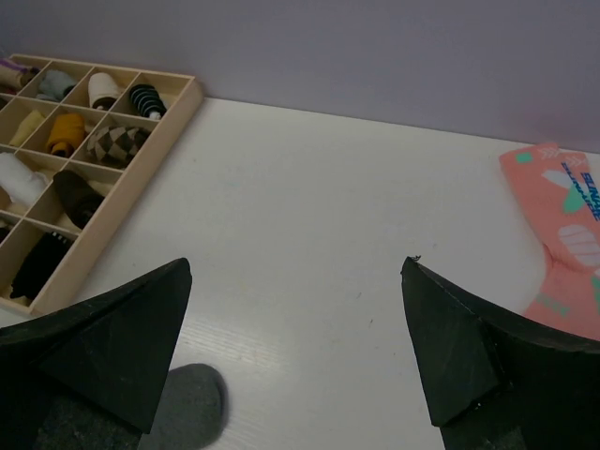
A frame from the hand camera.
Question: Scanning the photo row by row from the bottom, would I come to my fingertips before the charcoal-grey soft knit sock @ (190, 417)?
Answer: No.

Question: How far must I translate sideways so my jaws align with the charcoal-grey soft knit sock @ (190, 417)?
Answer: Looks like 12.4 centimetres left.

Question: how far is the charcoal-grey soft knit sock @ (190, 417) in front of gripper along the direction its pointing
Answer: Something like 1.1 centimetres.

